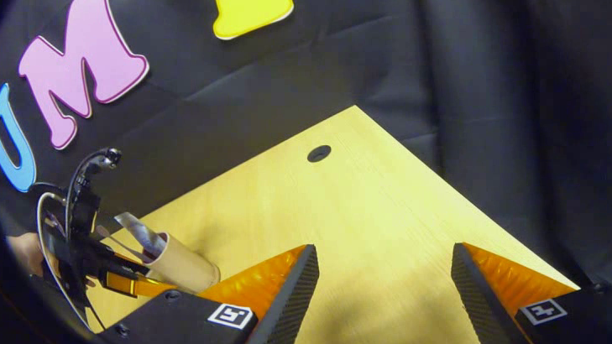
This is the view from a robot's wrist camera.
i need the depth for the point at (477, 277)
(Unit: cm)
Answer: 9.5
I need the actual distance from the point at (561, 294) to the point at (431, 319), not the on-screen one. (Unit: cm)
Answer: 18.6
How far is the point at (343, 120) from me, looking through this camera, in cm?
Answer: 62.6
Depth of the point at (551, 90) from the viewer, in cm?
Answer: 30.2
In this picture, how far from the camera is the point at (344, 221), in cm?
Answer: 38.0
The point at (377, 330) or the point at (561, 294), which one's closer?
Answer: point at (561, 294)
